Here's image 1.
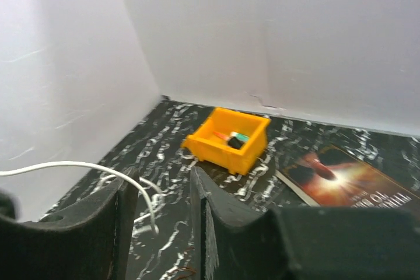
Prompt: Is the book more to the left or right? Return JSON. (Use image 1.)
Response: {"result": "right"}

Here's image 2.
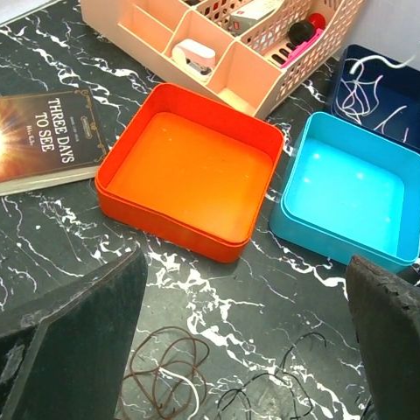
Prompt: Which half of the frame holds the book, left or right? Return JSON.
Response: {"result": "left"}

